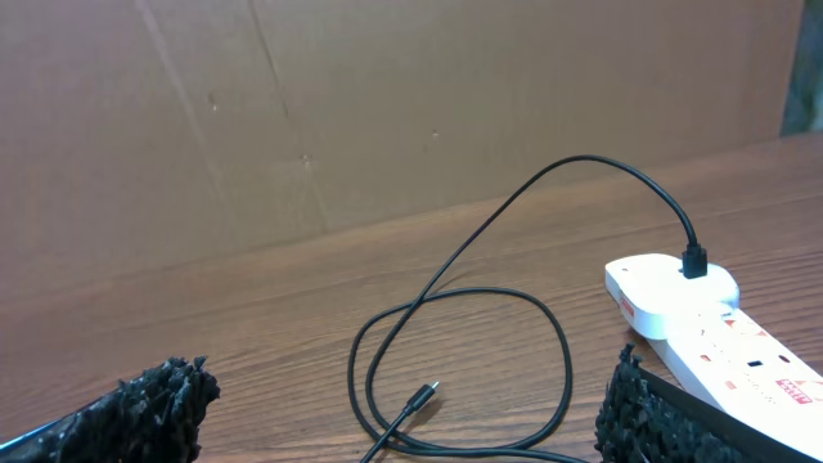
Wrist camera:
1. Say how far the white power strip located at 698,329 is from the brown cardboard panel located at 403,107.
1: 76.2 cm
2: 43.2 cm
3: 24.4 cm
2: 43.2 cm
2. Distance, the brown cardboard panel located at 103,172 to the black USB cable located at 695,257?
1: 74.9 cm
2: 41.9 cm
1: 74.9 cm
